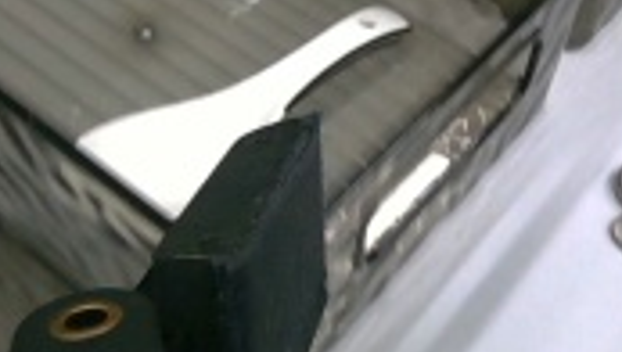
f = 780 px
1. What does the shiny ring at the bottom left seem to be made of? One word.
metal
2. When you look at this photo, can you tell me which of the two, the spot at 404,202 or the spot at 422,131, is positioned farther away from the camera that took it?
The spot at 404,202
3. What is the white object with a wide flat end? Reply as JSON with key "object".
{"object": "spatula"}
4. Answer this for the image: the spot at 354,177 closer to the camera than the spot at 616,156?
Yes
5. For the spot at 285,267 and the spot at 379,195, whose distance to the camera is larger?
The spot at 379,195
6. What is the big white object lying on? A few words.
a striped grey-brown box
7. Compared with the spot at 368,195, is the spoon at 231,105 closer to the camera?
No
